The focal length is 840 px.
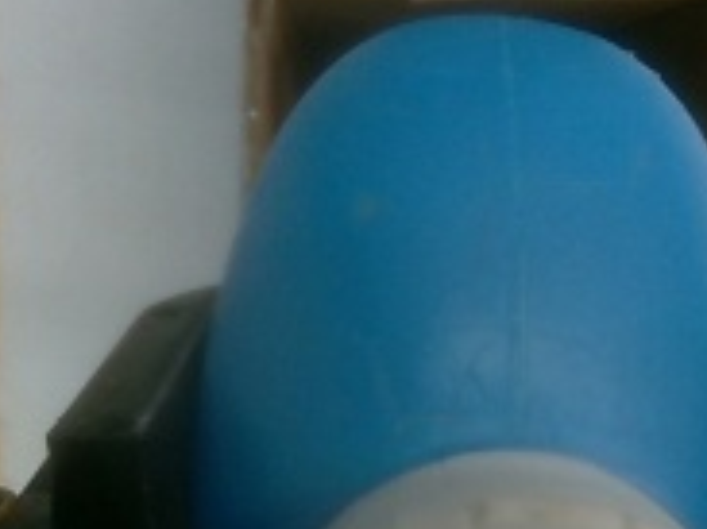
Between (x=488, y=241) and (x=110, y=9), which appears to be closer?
(x=488, y=241)

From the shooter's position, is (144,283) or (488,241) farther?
(144,283)

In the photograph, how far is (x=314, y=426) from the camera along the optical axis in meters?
0.074

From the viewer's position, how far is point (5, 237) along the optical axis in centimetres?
34.1

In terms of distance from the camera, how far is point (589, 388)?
71 millimetres

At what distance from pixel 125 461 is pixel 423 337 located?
0.091ft

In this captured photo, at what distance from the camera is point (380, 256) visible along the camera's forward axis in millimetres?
77

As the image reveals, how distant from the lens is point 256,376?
0.079 metres

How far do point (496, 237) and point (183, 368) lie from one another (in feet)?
0.110

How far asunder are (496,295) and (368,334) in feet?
0.039

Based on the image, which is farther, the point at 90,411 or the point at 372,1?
the point at 372,1

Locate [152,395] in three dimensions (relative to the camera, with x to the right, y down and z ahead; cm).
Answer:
(-1.8, 1.2, 7.7)

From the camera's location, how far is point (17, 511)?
0.069 metres

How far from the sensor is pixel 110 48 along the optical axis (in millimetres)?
331

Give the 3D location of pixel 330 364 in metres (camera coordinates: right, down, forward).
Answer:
(-0.002, 0.009, 0.075)

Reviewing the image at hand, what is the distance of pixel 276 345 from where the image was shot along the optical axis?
0.258ft

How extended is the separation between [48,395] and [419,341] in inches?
12.21

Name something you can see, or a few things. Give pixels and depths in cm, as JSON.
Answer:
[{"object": "blue bottle", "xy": [484, 264], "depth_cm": 7.5}]
